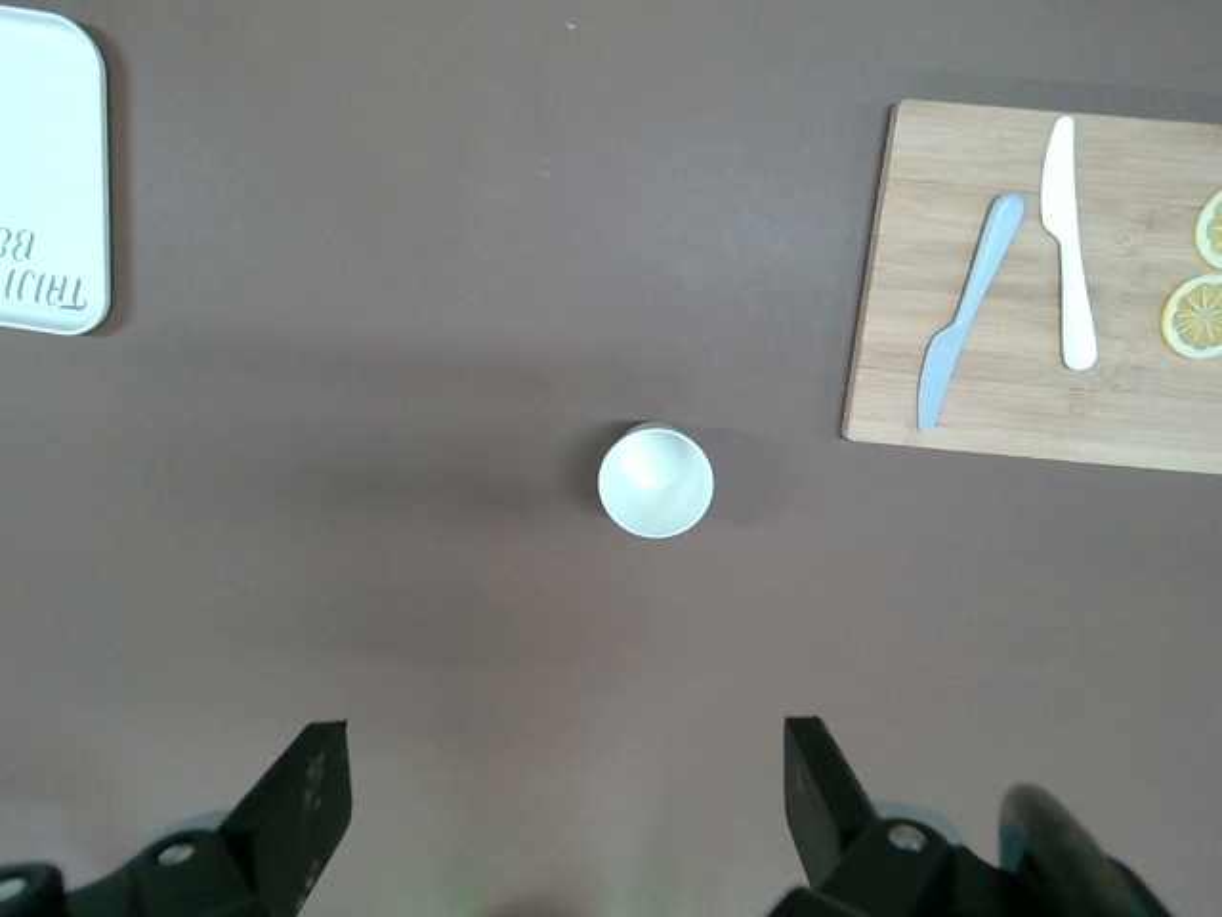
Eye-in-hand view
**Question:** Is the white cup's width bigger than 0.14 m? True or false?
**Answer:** false

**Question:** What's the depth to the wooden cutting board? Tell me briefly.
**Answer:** The wooden cutting board lies at roughly 0.542 m from the camera.

